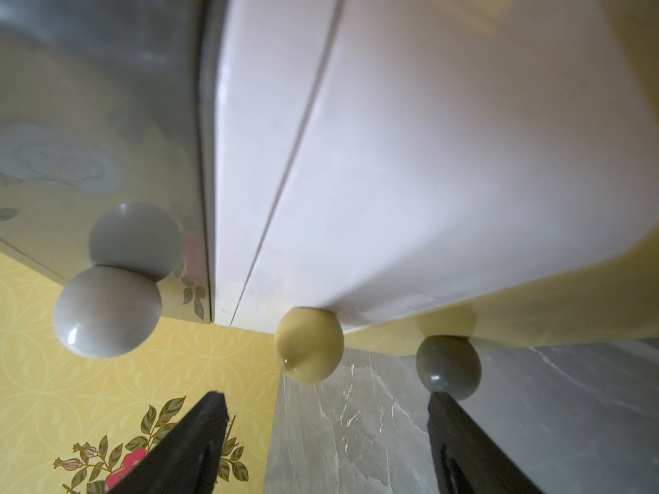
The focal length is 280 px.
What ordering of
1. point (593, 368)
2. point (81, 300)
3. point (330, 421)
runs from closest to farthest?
1. point (81, 300)
2. point (593, 368)
3. point (330, 421)

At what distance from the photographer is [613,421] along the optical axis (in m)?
0.11

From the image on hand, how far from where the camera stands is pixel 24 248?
0.10m

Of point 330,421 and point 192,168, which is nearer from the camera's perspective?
point 192,168

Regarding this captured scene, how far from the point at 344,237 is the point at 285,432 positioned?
50.8cm

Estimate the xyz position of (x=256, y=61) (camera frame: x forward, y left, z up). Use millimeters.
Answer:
(38, 10, 24)

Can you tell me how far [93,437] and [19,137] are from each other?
697 millimetres

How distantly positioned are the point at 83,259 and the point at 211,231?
70 millimetres

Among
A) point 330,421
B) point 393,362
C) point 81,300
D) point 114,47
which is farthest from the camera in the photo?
point 330,421

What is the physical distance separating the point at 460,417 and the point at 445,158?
6.9 centimetres

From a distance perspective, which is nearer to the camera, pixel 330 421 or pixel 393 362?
pixel 393 362

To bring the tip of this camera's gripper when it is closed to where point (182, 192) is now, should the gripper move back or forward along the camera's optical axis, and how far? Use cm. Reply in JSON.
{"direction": "back", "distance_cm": 3.6}

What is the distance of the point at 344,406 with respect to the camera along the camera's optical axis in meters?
0.30

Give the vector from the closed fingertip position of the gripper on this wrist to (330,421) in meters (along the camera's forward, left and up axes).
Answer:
(0.225, -0.004, -0.137)

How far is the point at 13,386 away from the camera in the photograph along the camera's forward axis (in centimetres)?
49.1

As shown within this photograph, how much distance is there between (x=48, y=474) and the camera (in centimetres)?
47.2

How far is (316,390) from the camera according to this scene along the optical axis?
0.38m

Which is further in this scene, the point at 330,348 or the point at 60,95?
the point at 330,348

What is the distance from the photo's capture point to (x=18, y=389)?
0.49m

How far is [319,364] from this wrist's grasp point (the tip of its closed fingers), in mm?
18

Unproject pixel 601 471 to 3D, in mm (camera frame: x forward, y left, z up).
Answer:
(107, -102, -79)

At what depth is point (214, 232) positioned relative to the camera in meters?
0.07

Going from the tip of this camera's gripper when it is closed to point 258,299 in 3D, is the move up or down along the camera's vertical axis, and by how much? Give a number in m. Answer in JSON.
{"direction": "up", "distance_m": 0.029}

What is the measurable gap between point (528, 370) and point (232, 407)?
0.64m

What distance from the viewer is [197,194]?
0.06 metres

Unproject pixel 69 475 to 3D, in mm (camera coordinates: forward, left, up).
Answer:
(481, 466, -381)
